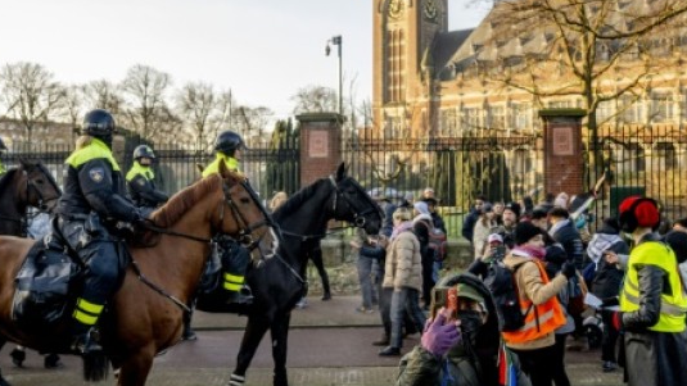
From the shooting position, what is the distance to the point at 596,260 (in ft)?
31.4

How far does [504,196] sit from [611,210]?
4.71 m

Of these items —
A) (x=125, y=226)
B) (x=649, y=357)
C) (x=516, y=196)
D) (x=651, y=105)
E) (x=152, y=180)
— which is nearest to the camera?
(x=649, y=357)

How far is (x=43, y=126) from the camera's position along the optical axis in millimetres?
50613

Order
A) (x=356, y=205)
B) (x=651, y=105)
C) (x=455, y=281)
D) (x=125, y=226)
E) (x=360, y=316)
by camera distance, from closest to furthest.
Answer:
(x=455, y=281), (x=125, y=226), (x=356, y=205), (x=360, y=316), (x=651, y=105)

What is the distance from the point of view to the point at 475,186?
23.3 meters

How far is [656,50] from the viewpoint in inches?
2204

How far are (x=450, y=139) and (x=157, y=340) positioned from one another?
1325 centimetres

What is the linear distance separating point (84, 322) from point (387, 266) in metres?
5.36

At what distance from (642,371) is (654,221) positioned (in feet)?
3.59

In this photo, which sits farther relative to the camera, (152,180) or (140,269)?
(152,180)

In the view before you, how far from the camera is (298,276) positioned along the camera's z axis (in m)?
8.07

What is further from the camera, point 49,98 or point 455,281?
point 49,98

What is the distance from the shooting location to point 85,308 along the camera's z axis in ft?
19.1

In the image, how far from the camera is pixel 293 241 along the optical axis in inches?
352

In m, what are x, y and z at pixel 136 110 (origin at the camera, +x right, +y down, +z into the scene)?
(-16.53, -6.64, 63.73)

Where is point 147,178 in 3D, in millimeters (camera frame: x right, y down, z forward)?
(-2733, -204, 11126)

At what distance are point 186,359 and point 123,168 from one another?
905cm

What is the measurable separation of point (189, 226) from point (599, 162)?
47.4 ft

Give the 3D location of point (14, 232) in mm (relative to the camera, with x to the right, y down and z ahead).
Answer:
(-3936, 470, 9712)

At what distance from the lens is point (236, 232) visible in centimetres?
659

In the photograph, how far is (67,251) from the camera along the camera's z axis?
5955 mm

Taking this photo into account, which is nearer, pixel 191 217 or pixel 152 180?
pixel 191 217
